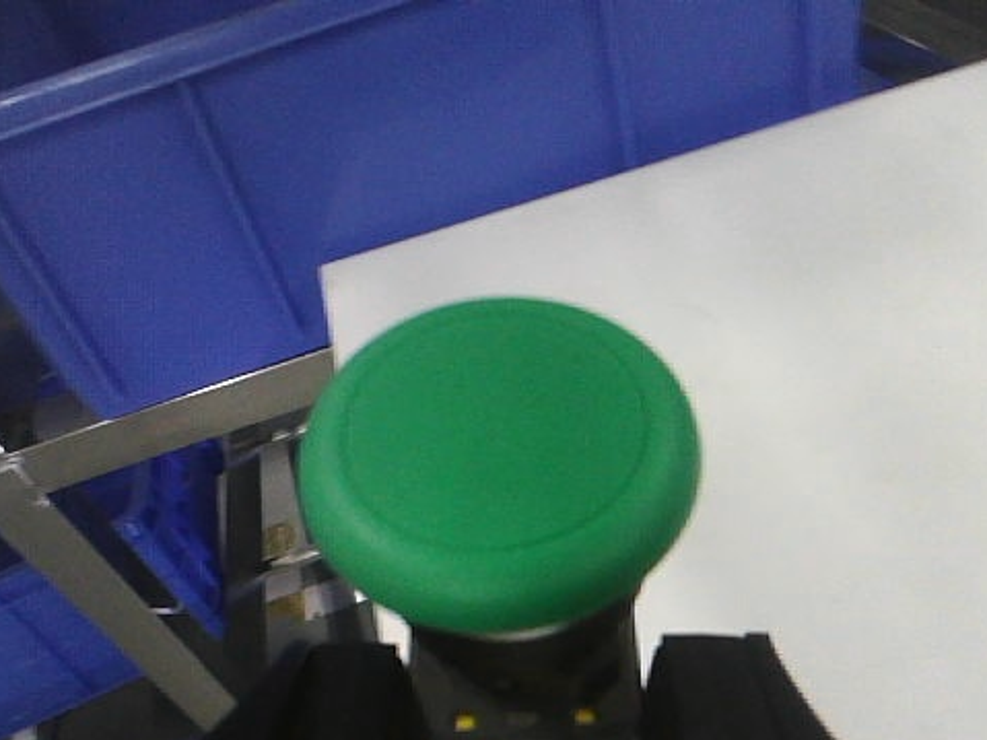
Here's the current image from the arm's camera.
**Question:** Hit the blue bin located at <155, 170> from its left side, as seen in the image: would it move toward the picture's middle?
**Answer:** yes

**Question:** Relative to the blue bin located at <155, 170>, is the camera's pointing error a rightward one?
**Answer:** yes

